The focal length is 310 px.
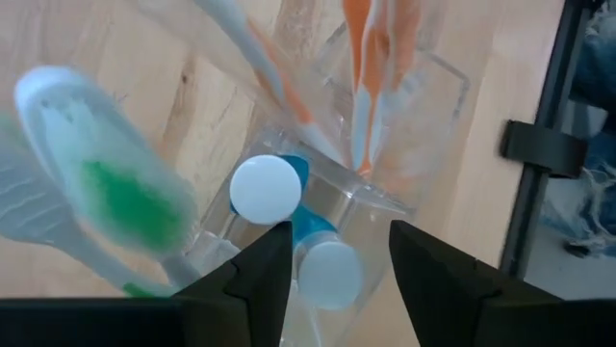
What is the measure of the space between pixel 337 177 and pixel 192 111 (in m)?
0.097

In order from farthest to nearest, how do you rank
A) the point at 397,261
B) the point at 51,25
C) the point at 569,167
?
the point at 569,167 > the point at 51,25 > the point at 397,261

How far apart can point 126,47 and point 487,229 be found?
0.829 feet

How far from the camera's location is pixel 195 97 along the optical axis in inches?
7.35

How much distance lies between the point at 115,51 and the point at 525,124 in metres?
0.255

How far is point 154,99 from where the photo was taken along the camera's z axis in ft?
0.606

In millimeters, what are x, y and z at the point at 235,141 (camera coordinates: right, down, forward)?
(-46, -21, 189)

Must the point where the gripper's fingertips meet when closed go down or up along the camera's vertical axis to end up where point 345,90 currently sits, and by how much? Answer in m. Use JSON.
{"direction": "up", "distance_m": 0.073}

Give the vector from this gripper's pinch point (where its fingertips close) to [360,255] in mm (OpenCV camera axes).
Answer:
(21, 31, 88)

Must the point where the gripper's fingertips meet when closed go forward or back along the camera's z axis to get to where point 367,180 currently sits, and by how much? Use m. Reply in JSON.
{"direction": "forward", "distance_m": 0.087}

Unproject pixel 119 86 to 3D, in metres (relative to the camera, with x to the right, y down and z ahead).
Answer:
(-0.113, -0.053, 0.183)

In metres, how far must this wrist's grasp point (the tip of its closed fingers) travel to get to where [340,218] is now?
0.086

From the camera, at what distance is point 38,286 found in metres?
0.181

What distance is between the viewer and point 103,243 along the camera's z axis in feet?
0.589

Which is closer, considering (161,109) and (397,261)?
(397,261)

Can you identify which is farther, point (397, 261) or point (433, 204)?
point (433, 204)

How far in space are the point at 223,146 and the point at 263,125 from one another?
2.7 cm

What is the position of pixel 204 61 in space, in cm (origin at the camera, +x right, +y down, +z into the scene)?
(-6.4, -6.9, 18.7)

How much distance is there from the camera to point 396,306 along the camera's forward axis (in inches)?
7.89

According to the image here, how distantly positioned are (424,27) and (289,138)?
112 millimetres

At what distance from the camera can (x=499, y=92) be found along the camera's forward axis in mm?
203

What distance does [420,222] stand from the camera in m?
0.201

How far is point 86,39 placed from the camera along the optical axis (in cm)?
18.1

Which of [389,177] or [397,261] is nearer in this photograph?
[397,261]

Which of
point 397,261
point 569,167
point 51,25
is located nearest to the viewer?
point 397,261

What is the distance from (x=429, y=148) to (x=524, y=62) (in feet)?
0.285

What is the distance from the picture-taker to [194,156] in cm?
18.7
